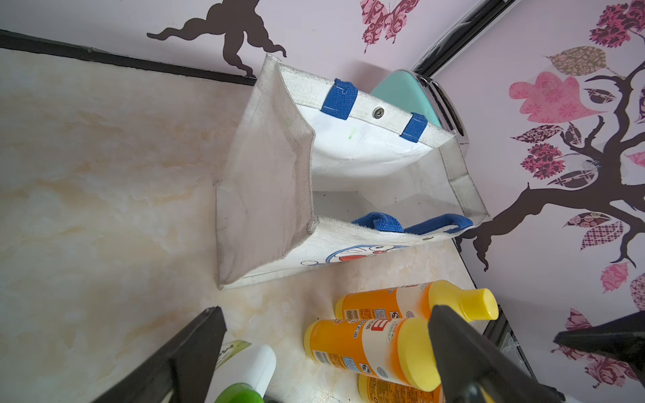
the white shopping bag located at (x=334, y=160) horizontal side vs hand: right
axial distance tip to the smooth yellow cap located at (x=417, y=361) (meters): 0.05
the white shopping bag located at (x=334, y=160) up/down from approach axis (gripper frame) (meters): 0.02 down
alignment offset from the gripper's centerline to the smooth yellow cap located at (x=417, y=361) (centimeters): 8 right; 12 down
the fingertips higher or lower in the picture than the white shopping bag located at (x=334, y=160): lower
